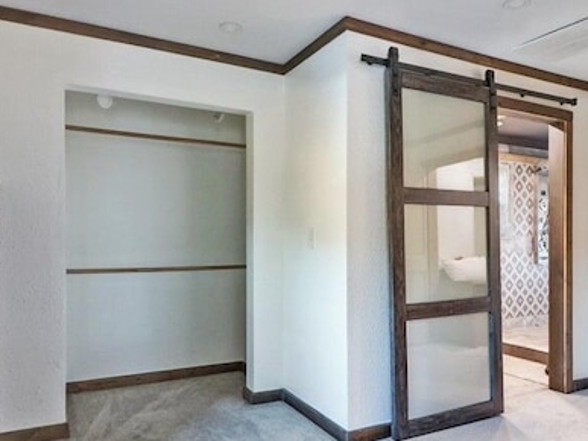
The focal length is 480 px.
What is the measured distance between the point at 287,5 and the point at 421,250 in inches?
64.6

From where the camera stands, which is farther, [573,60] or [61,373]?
[573,60]

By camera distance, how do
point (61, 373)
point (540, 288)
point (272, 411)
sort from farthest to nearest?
1. point (540, 288)
2. point (272, 411)
3. point (61, 373)

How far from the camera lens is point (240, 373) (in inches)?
166

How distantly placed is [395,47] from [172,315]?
2748 mm

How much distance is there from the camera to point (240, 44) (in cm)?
317

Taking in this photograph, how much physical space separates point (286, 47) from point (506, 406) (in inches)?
116

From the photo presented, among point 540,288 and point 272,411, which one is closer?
point 272,411

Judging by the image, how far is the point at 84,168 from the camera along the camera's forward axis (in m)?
3.80

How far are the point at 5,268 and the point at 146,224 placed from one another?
148 centimetres

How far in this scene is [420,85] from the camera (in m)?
3.03

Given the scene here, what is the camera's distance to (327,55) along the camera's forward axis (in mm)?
3017

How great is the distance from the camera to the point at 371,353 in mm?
2840

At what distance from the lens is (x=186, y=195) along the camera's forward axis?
4189 millimetres

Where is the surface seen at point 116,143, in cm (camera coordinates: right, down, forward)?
(-146, -62, 391)

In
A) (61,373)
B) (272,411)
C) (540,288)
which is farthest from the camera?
(540,288)

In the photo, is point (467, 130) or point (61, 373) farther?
point (467, 130)

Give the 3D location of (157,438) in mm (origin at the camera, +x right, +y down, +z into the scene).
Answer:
(-819, 1305, 2753)

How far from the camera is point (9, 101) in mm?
2673

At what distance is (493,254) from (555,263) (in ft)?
3.08

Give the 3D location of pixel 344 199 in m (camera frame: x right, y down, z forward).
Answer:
(0.29, -0.12, 2.83)

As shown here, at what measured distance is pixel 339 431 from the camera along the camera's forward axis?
2758 millimetres

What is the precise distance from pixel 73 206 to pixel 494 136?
318 cm
